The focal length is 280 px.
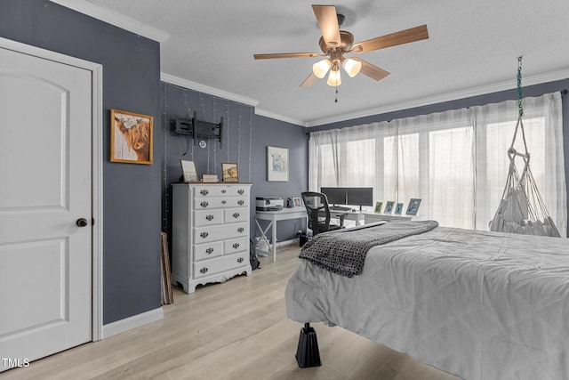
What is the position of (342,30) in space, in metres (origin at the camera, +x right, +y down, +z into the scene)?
(0.46, -1.27, 2.22)

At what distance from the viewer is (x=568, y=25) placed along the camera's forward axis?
2232mm

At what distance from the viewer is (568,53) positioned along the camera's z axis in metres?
2.72

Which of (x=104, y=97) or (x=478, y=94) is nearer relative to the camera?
(x=104, y=97)

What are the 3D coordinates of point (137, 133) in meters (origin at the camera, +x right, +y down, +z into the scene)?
(-1.23, -0.47, 2.32)

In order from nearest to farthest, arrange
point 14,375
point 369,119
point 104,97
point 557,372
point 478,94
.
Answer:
point 557,372 → point 14,375 → point 104,97 → point 478,94 → point 369,119

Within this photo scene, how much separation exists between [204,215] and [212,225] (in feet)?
0.52

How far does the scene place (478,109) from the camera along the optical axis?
3.70 m

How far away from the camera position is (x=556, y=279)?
43.0 inches

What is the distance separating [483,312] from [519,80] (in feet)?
9.82

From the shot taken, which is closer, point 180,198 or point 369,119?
point 180,198

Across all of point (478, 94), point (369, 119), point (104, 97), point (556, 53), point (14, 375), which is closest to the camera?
point (14, 375)

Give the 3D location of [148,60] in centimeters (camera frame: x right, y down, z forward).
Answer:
(-117, -111, 238)

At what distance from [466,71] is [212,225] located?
3368 mm

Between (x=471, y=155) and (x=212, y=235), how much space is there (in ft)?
11.6

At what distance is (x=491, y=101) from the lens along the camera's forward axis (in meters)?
3.63

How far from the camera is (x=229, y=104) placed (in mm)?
4109

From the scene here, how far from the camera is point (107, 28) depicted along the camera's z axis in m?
2.15

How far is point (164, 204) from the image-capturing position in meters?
3.41

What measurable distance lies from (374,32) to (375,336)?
229 centimetres

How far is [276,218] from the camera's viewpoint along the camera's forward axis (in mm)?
4273

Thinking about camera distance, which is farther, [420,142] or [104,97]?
[420,142]

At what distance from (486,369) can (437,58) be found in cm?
275
